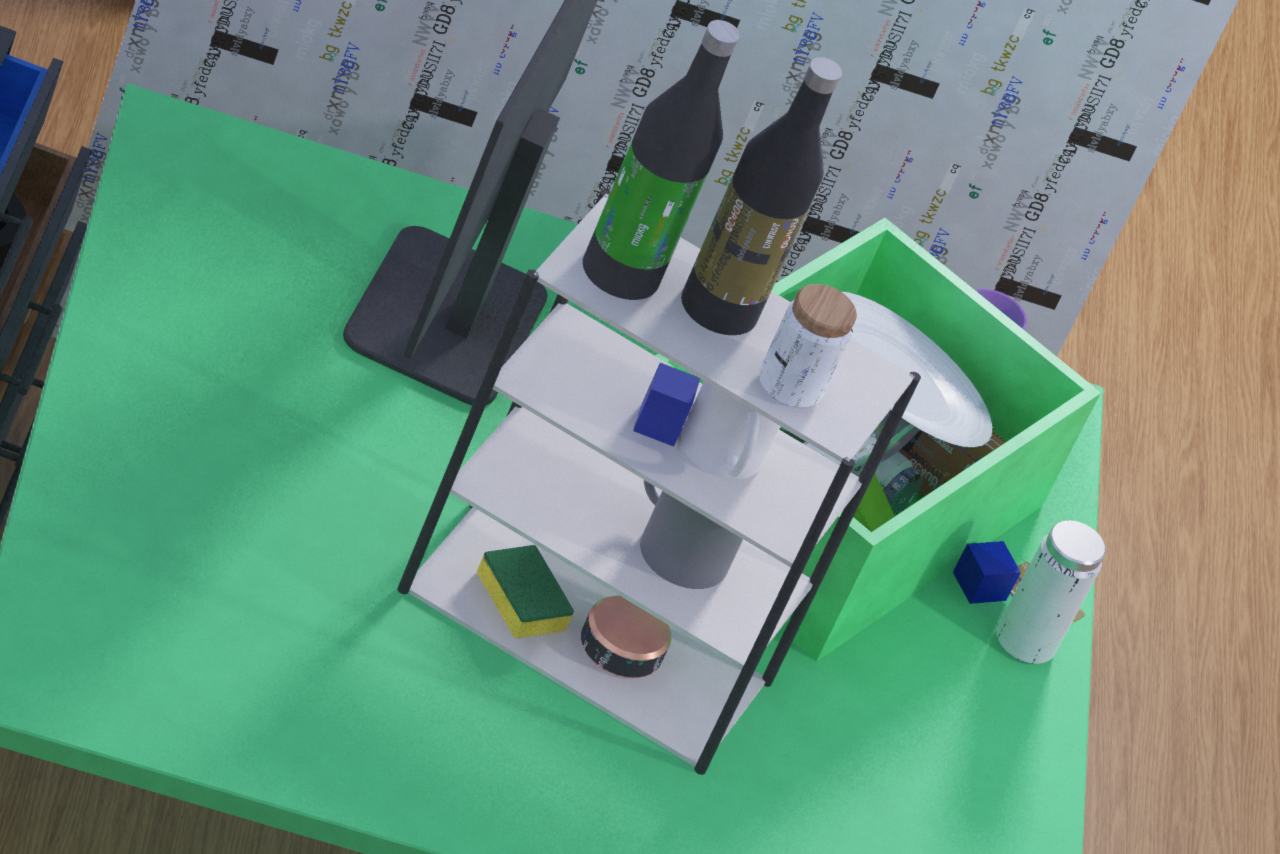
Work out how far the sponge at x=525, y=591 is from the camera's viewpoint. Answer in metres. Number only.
5.21
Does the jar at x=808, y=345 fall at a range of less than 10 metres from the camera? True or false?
true
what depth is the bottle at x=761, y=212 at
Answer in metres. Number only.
4.85
